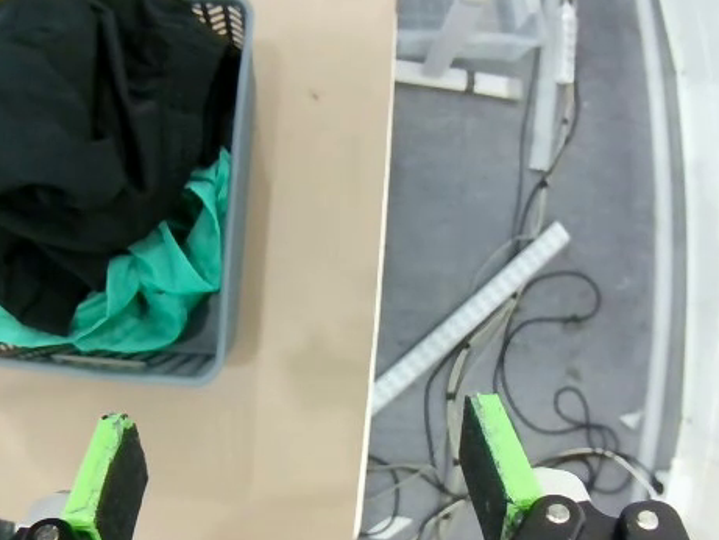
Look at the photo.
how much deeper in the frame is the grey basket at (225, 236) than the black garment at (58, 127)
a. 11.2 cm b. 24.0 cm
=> a
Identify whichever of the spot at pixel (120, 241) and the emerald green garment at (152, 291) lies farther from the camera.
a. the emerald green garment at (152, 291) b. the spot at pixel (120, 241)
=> a
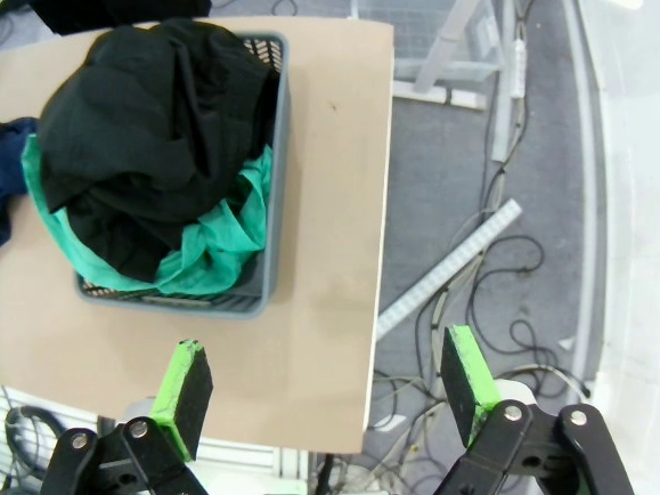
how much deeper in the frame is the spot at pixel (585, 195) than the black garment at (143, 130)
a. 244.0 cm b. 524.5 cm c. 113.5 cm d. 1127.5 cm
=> c
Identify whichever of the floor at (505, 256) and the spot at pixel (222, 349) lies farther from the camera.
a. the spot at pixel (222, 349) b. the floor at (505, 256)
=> b
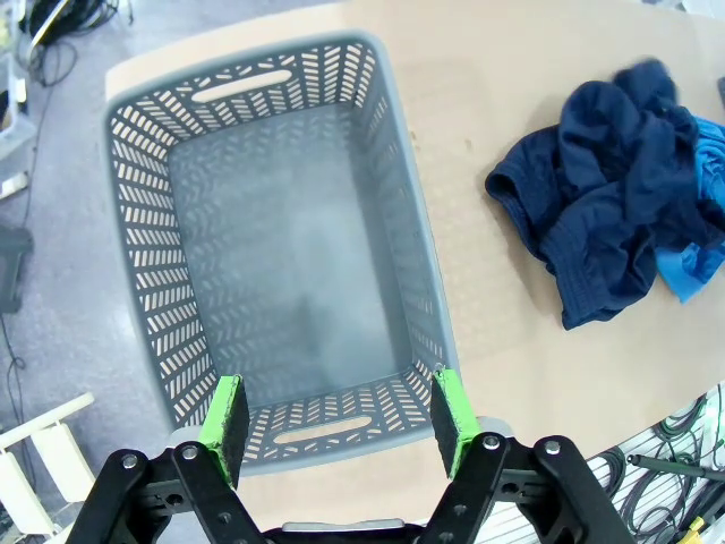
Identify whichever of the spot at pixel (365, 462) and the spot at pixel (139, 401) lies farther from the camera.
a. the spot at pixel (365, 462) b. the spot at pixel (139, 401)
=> b
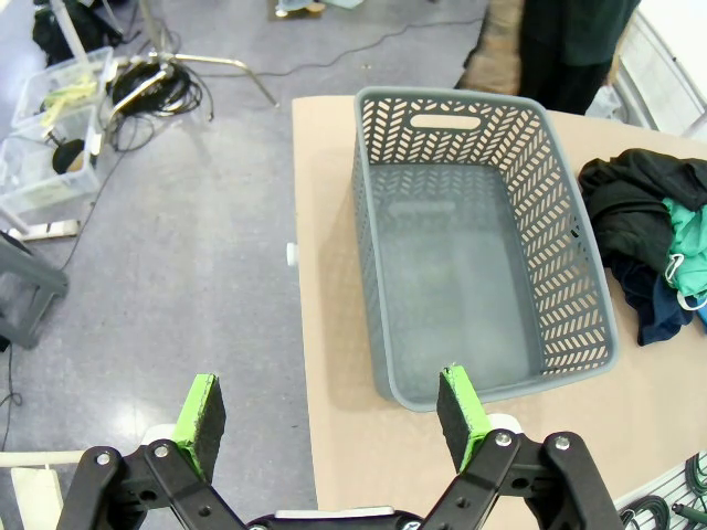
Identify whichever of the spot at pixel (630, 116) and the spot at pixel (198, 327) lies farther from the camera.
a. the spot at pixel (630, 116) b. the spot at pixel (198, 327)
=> a
